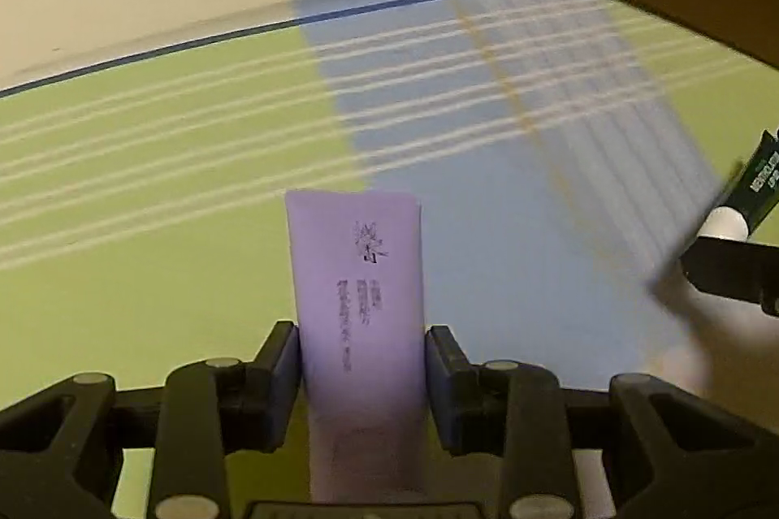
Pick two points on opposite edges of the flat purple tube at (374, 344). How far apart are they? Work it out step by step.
Physical size ≈ 2.6 cm
Edge pixels: (303, 348), (422, 342)
Size in the image = √((422 - 303)² + (348 - 342)²) = 119 px
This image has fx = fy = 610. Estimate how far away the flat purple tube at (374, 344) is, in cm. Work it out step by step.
Distance = focal length · physical size / size in the image = 610 · 2.6 / 119 = 13.3 cm
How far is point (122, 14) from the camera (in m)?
0.223
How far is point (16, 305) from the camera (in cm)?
16.8
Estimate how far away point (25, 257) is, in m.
0.175
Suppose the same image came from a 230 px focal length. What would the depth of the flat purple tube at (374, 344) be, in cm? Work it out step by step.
Distance = focal length · physical size / size in the image = 230 · 2.6 / 119 = 5.0 cm
